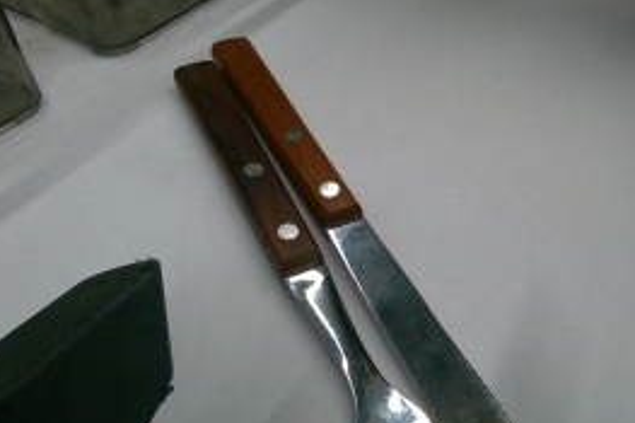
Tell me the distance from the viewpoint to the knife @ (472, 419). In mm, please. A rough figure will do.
roughly 122mm
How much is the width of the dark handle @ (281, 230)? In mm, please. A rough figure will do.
roughly 13mm
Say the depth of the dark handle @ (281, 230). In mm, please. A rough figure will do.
roughly 146mm
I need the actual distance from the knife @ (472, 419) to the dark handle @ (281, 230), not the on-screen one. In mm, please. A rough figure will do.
roughly 70mm
